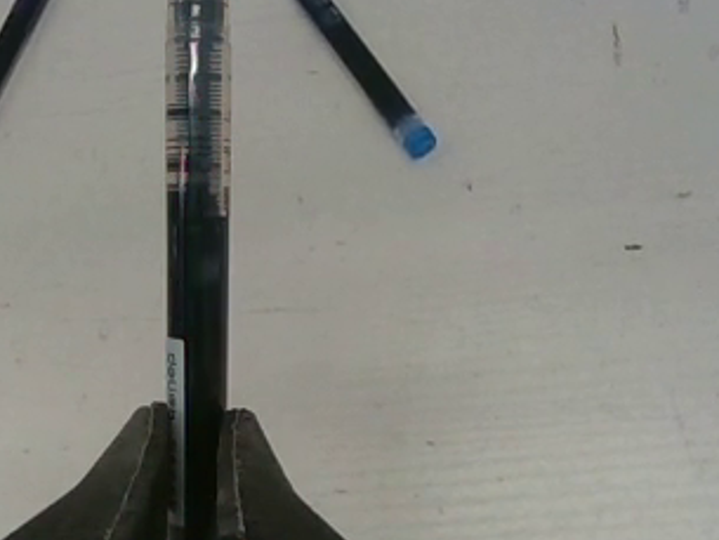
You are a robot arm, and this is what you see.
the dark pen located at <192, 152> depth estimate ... 134 mm
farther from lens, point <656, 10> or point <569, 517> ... Point <656, 10>
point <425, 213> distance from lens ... 295 mm
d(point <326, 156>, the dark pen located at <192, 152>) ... 175 mm
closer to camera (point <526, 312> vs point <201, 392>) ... Point <201, 392>
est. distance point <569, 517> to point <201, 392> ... 151 mm
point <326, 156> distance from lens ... 308 mm
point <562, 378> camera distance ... 270 mm
